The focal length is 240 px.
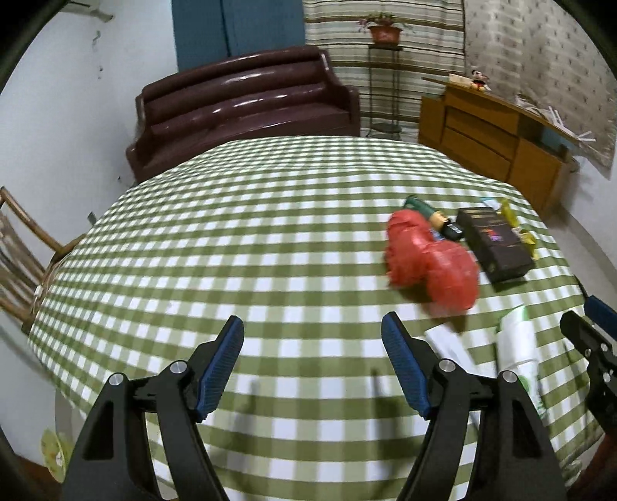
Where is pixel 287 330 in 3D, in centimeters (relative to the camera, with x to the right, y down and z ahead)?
(-1.9, 5.2, 16.9)

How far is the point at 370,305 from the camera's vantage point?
6.96 inches

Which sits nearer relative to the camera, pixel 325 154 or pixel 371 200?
pixel 371 200

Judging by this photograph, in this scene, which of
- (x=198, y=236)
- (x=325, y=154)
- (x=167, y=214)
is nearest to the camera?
(x=198, y=236)

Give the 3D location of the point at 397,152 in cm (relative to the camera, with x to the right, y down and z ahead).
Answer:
(16.7, -21.1, 41.2)

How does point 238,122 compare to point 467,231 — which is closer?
point 467,231

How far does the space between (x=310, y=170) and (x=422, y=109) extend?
6.512 ft

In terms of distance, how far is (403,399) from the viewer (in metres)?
0.124

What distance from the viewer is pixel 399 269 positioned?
0.567ft

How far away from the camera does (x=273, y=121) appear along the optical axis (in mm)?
1529

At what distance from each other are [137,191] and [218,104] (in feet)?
5.879

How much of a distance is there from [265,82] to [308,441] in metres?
2.355

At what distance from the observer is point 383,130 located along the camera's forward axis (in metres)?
1.896

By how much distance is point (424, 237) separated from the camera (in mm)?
166

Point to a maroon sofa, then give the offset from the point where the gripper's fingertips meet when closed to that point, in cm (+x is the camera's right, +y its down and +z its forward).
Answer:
(246,104), offset (-55.4, -135.5, 151.6)

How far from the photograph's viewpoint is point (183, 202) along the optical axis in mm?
320

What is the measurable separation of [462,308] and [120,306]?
32.0 cm

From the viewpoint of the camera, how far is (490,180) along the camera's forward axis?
0.320m
